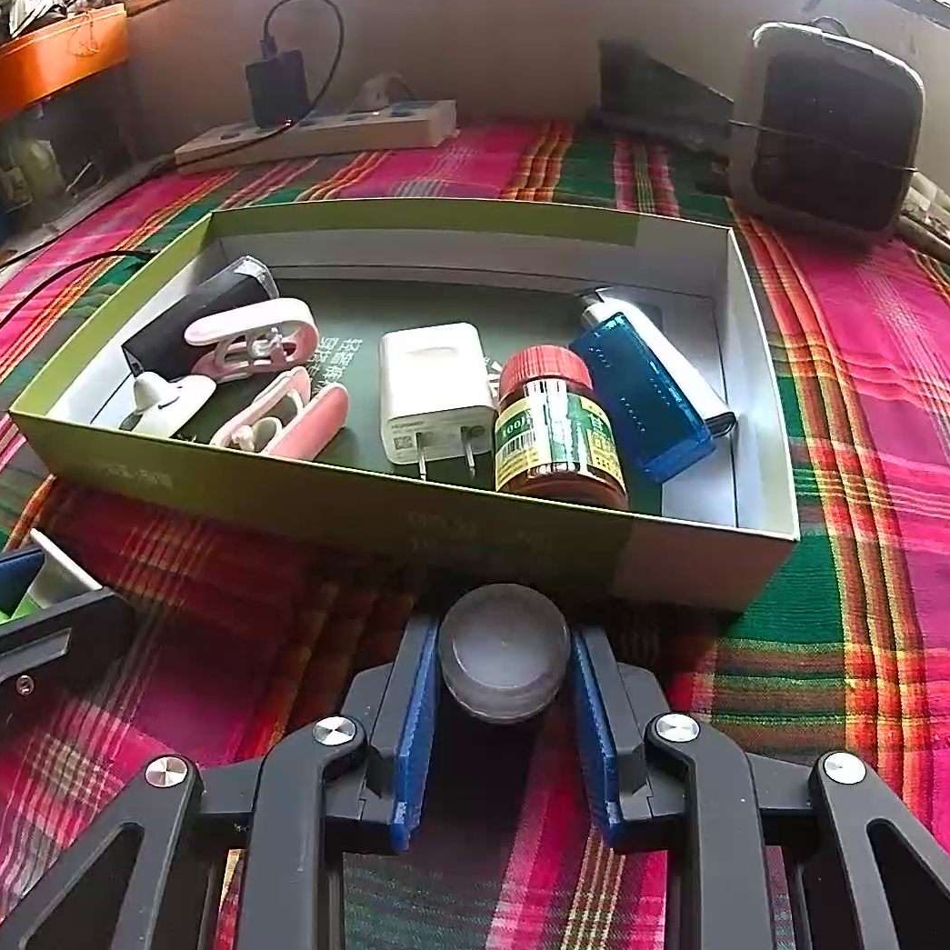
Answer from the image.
grip width for the white charger at (437, 408):
3cm
foreground pick, the white lid at (503, 637) vs the white charger at (437, 408):
the white lid
